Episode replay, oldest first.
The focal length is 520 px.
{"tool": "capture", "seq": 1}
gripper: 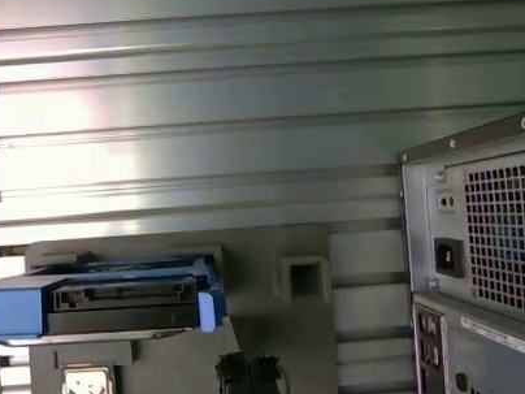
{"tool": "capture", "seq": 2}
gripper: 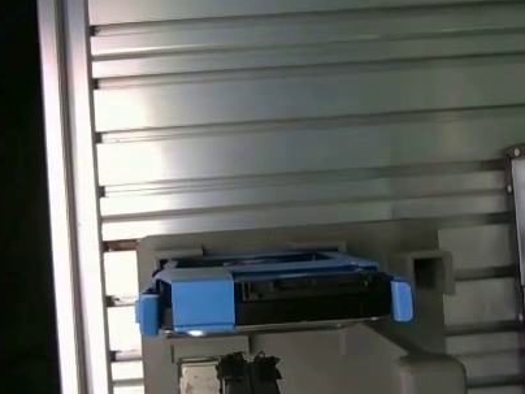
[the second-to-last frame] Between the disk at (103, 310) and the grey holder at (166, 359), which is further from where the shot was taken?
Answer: the grey holder
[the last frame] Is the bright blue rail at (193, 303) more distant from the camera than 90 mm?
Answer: yes
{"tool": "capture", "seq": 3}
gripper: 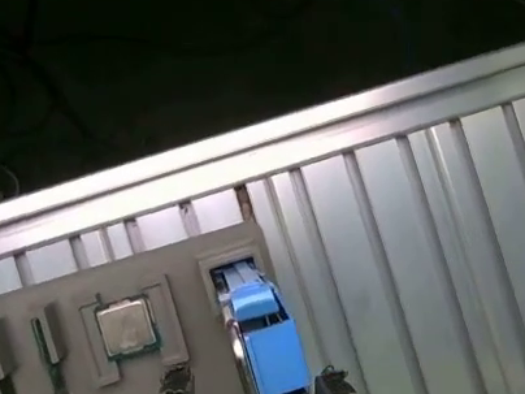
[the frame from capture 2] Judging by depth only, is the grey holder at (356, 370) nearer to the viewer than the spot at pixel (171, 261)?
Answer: no
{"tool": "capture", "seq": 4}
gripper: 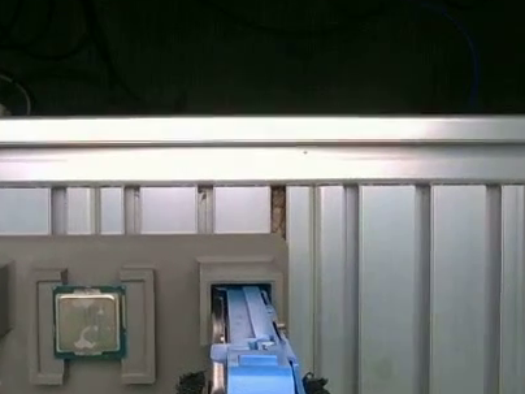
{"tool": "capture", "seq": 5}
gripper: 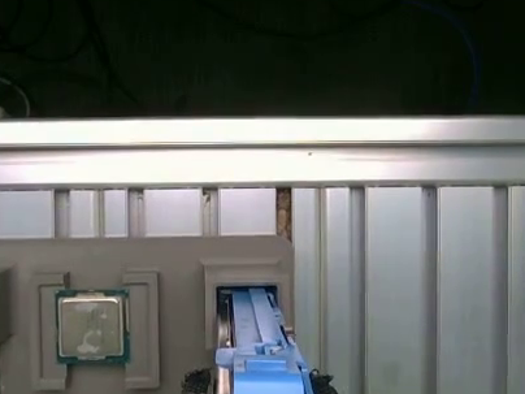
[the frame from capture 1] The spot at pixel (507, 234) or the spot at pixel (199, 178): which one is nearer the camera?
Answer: the spot at pixel (507, 234)
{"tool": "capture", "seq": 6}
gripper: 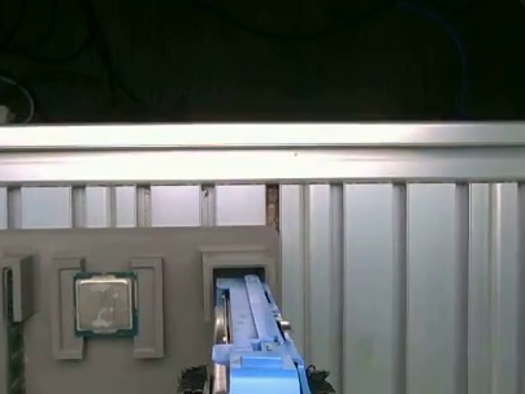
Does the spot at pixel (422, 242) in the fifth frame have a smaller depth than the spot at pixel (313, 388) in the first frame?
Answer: yes
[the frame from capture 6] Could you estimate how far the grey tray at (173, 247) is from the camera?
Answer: about 303 mm
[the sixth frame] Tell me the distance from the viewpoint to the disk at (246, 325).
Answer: about 179 mm
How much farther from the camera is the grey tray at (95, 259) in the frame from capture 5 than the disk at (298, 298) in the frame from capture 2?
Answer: 36 mm
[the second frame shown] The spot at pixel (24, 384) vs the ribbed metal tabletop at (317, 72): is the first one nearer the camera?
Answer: no
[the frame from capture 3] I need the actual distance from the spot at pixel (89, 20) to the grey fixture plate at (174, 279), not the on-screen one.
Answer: about 975 mm
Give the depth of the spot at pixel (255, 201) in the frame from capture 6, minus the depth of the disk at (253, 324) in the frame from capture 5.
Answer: 126 mm
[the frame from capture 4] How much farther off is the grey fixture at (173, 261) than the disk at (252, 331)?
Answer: about 93 mm
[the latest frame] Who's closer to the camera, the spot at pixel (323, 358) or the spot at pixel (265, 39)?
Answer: the spot at pixel (323, 358)
